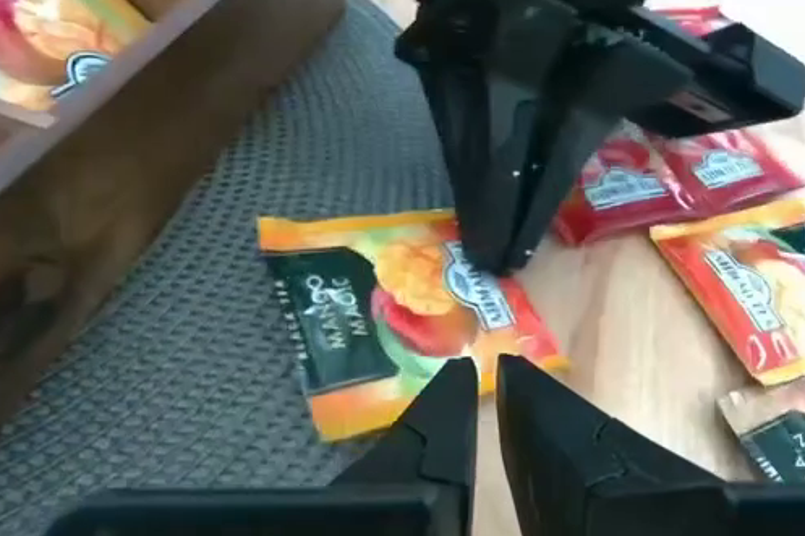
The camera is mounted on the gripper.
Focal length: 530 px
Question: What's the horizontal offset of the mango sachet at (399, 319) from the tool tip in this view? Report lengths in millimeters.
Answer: 20 left

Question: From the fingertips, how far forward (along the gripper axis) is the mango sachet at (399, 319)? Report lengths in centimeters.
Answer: 3.4

